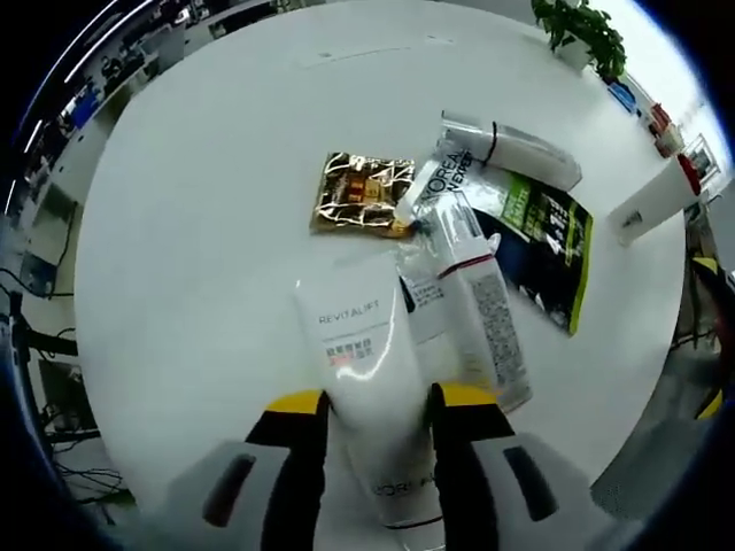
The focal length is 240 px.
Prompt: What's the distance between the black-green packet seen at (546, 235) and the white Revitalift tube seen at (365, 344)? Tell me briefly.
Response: I'd say 15.0cm.

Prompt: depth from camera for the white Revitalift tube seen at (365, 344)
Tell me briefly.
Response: Maybe 11.4cm.

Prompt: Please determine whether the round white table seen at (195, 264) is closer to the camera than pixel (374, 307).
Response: no

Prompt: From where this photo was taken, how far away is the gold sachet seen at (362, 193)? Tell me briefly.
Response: The depth is 15.2cm.

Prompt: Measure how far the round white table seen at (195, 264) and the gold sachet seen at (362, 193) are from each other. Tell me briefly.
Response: My estimate is 13.1cm.

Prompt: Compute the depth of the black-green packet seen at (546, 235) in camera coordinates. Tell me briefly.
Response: Roughly 14.5cm from the viewpoint.

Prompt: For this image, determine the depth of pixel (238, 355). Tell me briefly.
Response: About 12.8cm from the camera.

